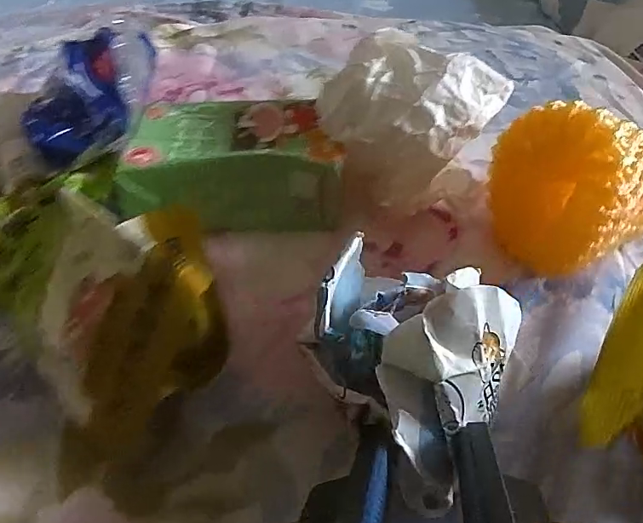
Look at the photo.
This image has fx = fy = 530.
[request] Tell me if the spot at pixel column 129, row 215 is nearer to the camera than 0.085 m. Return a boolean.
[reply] false
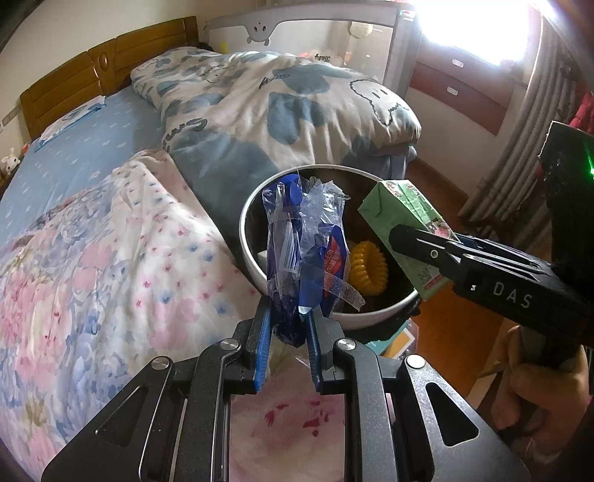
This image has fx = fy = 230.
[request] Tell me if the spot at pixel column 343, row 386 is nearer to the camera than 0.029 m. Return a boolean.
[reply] false
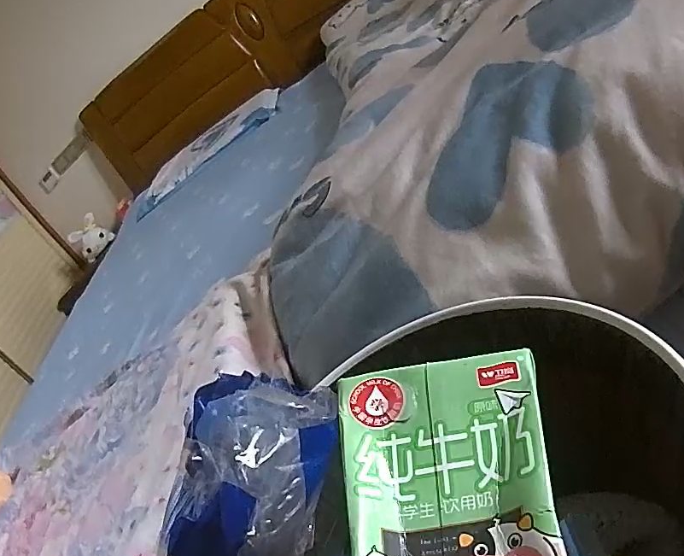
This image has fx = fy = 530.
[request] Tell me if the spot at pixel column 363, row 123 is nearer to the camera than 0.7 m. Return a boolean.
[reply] true
